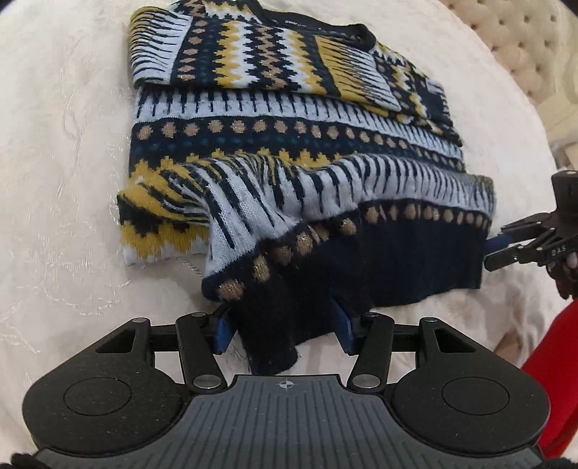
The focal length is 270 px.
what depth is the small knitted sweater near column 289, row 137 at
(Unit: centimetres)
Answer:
approximately 17.5 cm
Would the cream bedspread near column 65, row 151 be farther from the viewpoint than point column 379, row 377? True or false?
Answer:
true
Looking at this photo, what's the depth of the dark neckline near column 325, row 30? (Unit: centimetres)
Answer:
approximately 23.5 cm
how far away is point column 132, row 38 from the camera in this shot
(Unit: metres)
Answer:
approximately 0.141 m
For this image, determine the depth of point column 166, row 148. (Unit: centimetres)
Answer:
approximately 14.4 cm
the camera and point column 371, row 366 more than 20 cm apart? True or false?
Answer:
false
